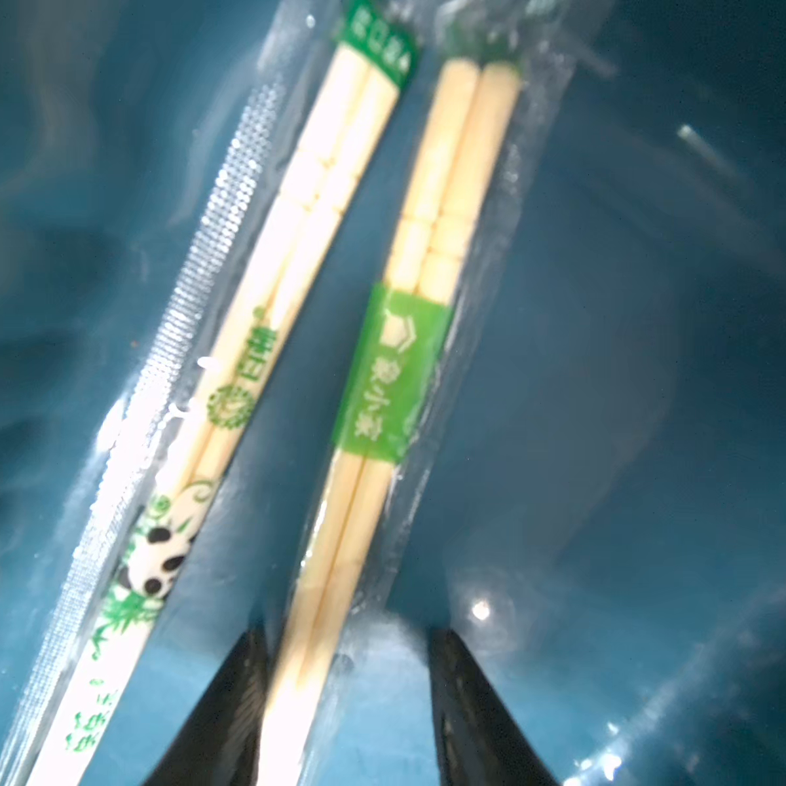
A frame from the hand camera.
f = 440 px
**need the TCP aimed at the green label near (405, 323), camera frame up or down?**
In my own camera frame, to point at the green label near (405, 323) I have to go up.

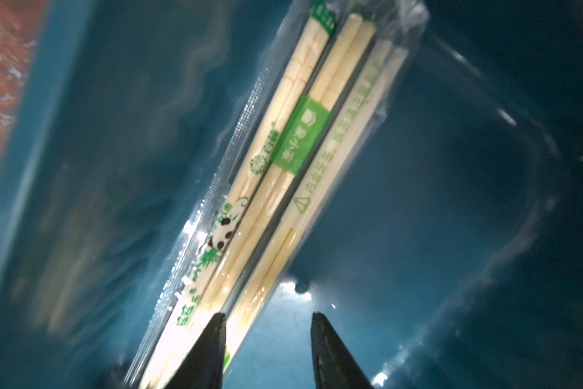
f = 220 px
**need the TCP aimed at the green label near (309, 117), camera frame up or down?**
In my own camera frame, to point at the green label near (309, 117) I have to go up.

